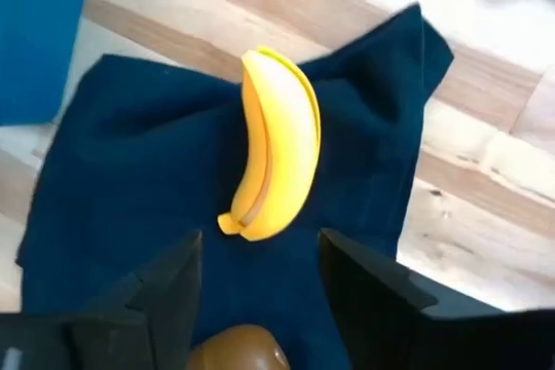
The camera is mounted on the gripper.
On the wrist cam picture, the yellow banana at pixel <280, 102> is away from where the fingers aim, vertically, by 1.5in up.
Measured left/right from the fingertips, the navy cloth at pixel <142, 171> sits 2.3in left.
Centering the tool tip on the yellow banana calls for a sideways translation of 0.4in right.
